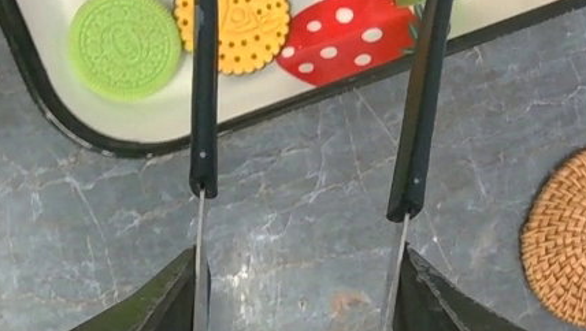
greater camera distance (the surface at [115, 324], the surface at [529, 58])	the surface at [529, 58]
measured distance the surface at [529, 58] to the surface at [115, 324]	26 centimeters
distance between the surface at [577, 193] and the surface at [316, 270]	14 centimeters
estimated 3D distance, the surface at [360, 67] to the surface at [303, 134]	4 centimeters
depth reading for the surface at [577, 193]	30 centimeters
lens-to-surface at [360, 67] distance	26 centimeters
the surface at [303, 134] camera range	27 centimeters
the surface at [316, 270] depth from viewpoint	28 centimeters
